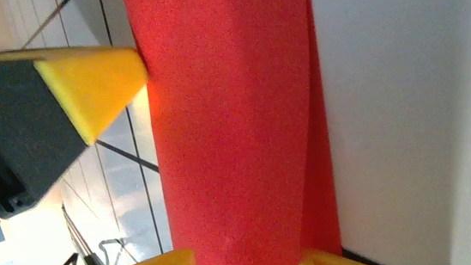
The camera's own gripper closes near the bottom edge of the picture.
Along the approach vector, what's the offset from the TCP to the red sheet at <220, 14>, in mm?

32

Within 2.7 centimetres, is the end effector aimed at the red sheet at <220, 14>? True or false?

False.

